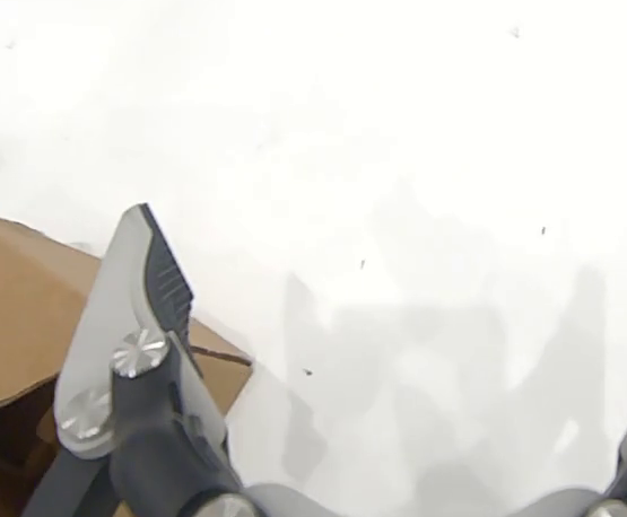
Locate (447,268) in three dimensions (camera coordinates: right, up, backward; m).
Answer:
(0.059, -0.004, -0.225)

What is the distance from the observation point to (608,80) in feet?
0.756

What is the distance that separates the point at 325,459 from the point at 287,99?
0.162 metres

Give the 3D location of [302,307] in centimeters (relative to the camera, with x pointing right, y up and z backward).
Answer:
(-0.2, -2.0, -23.5)

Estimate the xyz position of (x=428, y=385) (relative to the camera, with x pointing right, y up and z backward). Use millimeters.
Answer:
(47, -49, -214)

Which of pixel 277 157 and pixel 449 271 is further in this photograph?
pixel 277 157

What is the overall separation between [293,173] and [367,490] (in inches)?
5.30

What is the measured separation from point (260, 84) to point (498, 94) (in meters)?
0.120

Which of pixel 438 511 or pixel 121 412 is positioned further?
pixel 438 511

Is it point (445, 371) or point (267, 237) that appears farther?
point (267, 237)

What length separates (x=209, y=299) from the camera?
24.6 cm

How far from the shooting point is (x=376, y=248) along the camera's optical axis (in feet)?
0.770

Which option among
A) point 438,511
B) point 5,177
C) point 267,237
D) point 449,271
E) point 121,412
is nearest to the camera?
point 121,412

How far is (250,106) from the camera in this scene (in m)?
0.270

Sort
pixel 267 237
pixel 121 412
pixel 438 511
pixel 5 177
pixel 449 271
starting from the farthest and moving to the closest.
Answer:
pixel 5 177 > pixel 267 237 > pixel 449 271 > pixel 438 511 > pixel 121 412

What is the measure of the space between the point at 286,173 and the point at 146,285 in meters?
0.159

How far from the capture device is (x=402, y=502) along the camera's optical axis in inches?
8.09

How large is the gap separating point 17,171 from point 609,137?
0.948 feet

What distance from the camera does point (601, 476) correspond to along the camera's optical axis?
190 mm

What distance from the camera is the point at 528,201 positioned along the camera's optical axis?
224 mm

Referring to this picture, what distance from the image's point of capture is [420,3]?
0.877 ft

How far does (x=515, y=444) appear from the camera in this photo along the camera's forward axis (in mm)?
201

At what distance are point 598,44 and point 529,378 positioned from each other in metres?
0.165
